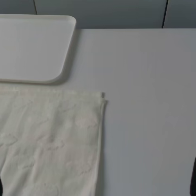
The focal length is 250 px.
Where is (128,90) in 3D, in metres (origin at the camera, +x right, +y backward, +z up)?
(0.061, -0.501, 0.015)

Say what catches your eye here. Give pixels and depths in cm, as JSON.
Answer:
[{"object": "white tray", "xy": [8, 44], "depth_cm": 62.4}]

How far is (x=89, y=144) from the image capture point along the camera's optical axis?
41.7 cm

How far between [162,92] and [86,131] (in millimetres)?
174

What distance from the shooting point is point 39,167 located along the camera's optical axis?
0.391 meters

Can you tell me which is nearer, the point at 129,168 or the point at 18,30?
the point at 129,168

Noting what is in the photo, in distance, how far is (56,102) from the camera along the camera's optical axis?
481 mm

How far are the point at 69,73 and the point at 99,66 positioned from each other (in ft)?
0.223

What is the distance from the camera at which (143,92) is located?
1.630 ft

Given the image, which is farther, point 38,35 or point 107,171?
point 38,35

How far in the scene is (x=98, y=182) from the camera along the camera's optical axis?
376 mm

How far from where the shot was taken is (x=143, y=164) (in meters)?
0.395

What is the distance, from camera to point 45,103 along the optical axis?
18.97 inches

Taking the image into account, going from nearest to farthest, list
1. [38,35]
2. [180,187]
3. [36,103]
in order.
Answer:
[180,187], [36,103], [38,35]

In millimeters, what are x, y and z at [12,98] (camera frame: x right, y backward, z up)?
(-172, -495, 0)

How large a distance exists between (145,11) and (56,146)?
47.4cm

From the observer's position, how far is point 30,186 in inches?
14.54

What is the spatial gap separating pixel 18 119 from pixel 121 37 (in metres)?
0.325
